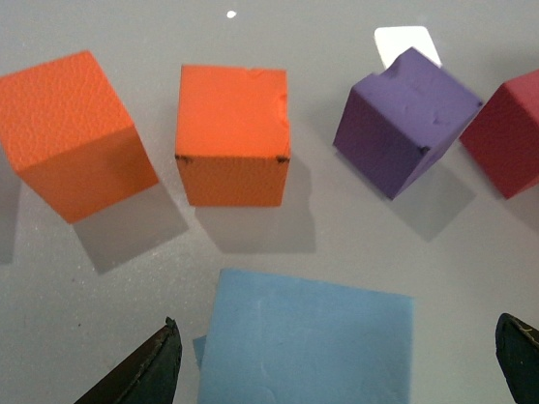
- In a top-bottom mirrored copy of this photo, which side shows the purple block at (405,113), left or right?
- Right
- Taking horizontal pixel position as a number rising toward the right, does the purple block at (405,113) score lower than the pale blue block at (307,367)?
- No
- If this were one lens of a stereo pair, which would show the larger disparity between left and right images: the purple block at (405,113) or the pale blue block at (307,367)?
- The pale blue block
